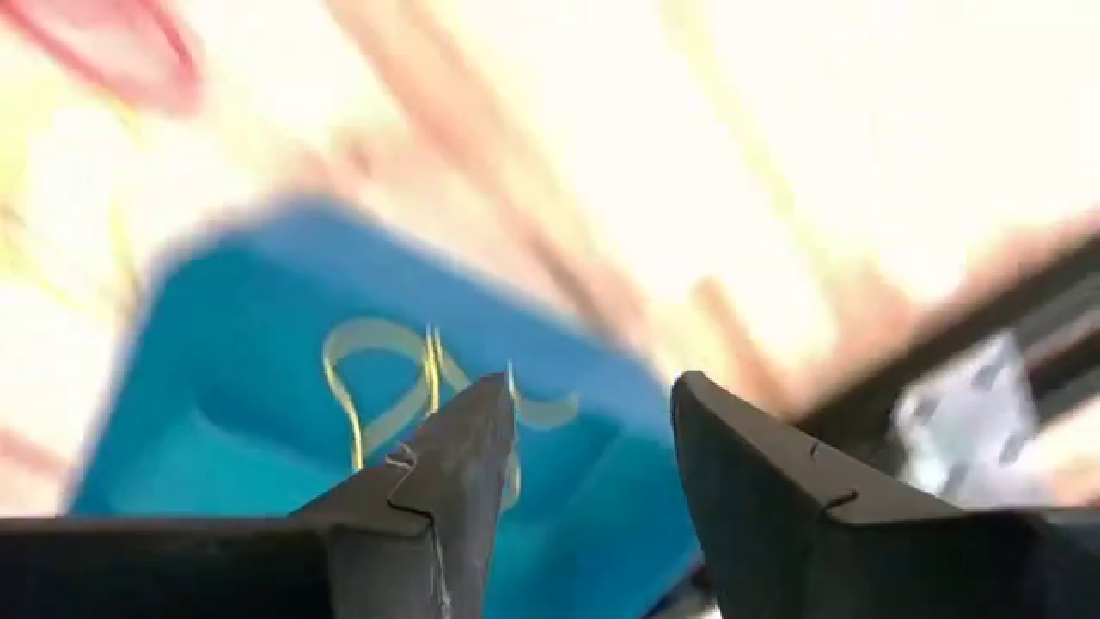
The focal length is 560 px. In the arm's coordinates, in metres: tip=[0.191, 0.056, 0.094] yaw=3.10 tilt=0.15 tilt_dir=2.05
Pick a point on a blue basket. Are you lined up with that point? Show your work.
Blue basket: at (253, 329)
Spot straight below the gripper: (554, 219)
Offset right in the image ≈ -0.112 m
Offset up in the image ≈ -0.037 m
Image right, in the arm's axes = (cos(yaw), sin(yaw)) = (cos(3.10), sin(3.10)) = (-0.999, 0.042)
Image up, in the arm's axes = (-sin(yaw), cos(yaw)) = (-0.042, -0.999)
Move = offset right × image right + offset up × image up = -0.112 × (-0.999, 0.042) + (-0.037) × (-0.042, -0.999) = (0.113, 0.032) m
Goal = tip + move = (0.191, 0.056) + (0.113, 0.032) = (0.304, 0.088) m
Distance to move = √(0.113² + 0.032²) = 0.117 m
Lined up (within 0.02 m)? 0.117 ≥ 0.02, so no
